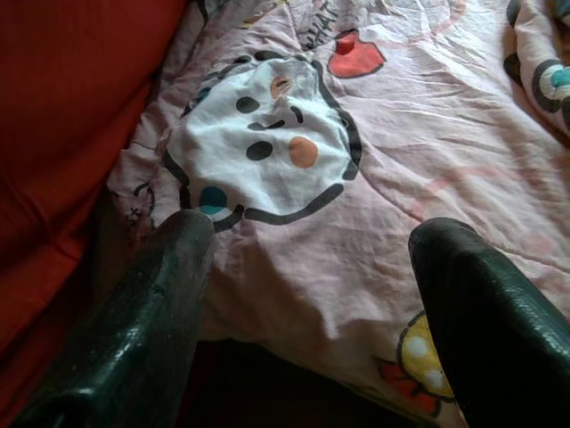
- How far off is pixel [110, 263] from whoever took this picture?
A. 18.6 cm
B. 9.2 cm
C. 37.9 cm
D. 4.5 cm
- C
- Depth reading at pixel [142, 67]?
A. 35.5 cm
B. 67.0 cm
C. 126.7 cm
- A
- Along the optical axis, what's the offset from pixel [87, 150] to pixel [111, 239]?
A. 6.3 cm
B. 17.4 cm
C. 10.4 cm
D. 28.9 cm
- A
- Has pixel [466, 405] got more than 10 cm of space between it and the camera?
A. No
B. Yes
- A
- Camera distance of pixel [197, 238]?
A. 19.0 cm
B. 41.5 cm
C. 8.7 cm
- C
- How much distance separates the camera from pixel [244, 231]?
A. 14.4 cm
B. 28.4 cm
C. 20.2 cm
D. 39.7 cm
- B
